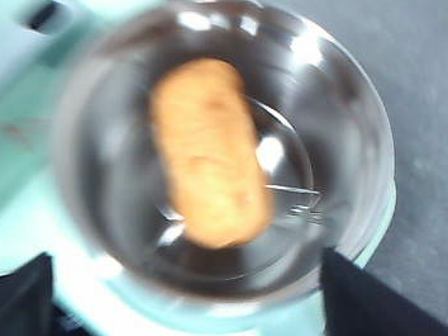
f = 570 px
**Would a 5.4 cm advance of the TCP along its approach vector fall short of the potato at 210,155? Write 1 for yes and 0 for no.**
1

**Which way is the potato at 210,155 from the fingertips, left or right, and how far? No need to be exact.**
right 0.01 m

